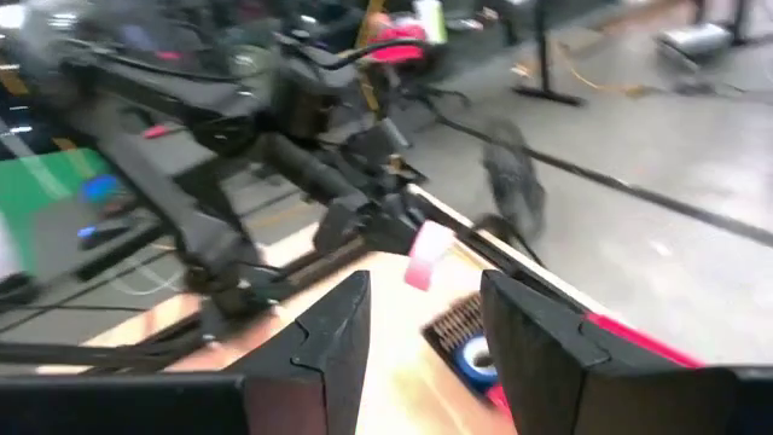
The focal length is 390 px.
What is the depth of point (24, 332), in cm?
245.8
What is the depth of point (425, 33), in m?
2.57
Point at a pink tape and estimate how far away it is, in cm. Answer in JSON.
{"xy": [436, 237], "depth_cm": 39.0}
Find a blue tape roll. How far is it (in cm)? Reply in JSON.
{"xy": [474, 357], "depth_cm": 44.9}
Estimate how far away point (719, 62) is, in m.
2.87
